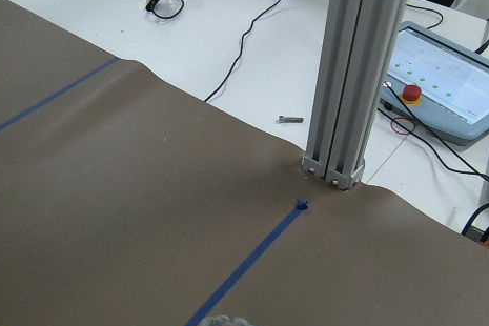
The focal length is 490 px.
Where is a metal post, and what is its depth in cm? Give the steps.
Location: (354, 77)
Endpoints: (318, 65), (383, 82)
Size in the image = √((383 − 318)² + (82 − 65)²) = 67 px
Real size ≈ 6.6 cm
Distance = focal length × real size ÷ size in the image = 490 × 6.6 ÷ 67 = 48.3 cm
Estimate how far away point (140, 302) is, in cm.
49.2
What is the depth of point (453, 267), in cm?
51.9
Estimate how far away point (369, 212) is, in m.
0.566
